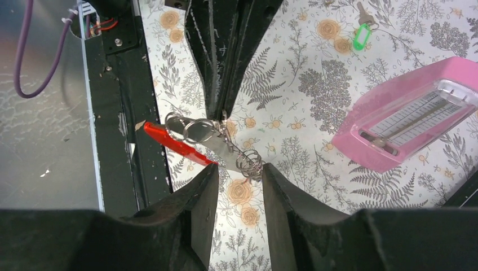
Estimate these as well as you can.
Measured from the fingertips, the green tag is 16.1 in away.
